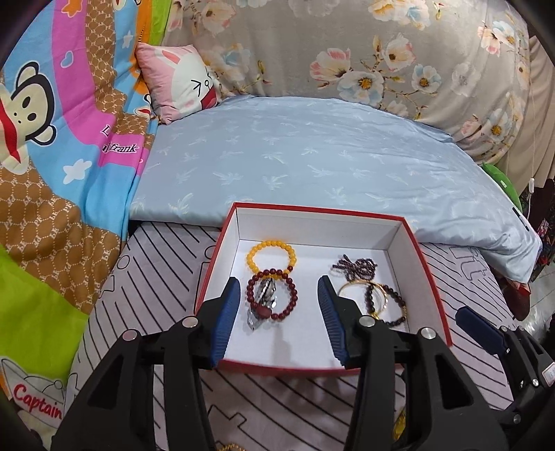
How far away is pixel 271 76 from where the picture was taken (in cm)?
78.8

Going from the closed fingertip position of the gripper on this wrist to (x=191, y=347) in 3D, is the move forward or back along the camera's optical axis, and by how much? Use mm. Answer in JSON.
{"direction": "back", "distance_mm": 67}

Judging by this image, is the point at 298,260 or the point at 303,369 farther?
the point at 298,260

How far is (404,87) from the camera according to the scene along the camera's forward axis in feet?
2.352

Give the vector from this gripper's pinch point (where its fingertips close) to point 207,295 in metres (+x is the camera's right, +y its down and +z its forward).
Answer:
(-0.062, 0.027, 0.043)

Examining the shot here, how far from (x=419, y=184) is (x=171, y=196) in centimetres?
49.7

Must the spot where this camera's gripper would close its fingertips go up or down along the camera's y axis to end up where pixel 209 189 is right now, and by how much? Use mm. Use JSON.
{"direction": "up", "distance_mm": 92}

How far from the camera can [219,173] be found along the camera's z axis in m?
0.356

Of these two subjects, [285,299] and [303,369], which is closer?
[303,369]

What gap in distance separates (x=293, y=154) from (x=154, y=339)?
42.1 centimetres

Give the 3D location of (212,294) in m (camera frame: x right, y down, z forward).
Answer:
(-0.061, 0.065, 0.185)

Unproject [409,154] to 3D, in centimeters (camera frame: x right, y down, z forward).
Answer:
(40.4, -21.8, 53.8)

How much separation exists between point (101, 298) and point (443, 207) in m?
0.603

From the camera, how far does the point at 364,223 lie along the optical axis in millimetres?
262

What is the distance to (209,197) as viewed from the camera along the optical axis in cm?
30.5

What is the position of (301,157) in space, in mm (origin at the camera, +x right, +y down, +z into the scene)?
(48, -139, 423)

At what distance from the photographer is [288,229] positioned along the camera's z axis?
10.92 inches

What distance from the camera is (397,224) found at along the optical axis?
258 mm

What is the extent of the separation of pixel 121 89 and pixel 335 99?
87.1 cm

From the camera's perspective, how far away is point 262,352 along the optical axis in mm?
185

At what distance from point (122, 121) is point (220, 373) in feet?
1.996

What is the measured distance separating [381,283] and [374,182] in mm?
207

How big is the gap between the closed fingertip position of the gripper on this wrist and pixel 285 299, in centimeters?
11.1

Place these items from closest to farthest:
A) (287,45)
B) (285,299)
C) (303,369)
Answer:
(303,369) → (285,299) → (287,45)

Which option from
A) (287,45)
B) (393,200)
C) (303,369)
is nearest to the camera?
(303,369)

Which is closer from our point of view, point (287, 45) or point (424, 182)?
point (424, 182)

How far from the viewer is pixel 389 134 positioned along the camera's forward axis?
2.162 feet
